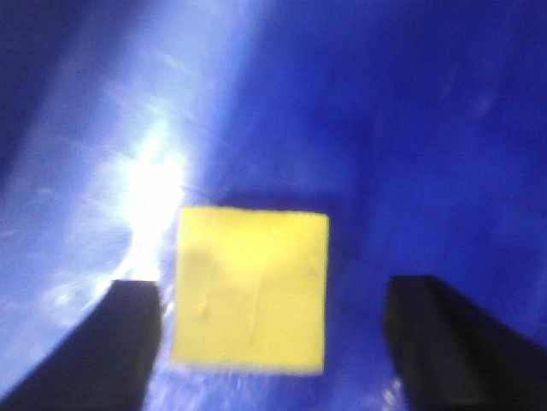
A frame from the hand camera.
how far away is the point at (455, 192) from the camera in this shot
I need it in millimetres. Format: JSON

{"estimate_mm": 212}

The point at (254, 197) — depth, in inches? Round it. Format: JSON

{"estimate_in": 8}

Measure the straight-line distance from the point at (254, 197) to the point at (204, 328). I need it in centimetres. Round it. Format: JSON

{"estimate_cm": 8}

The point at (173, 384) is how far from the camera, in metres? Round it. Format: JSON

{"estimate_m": 0.19}

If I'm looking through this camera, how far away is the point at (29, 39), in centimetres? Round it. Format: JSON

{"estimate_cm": 21}

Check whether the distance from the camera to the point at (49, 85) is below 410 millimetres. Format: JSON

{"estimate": true}

